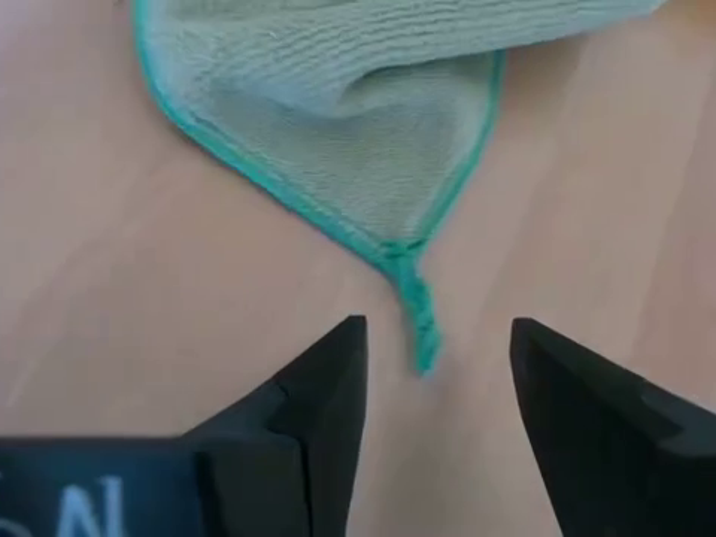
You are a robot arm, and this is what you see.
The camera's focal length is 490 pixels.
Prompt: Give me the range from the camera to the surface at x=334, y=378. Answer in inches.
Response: ~3 inches

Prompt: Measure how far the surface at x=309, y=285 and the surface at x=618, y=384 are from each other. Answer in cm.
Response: ~7 centimeters

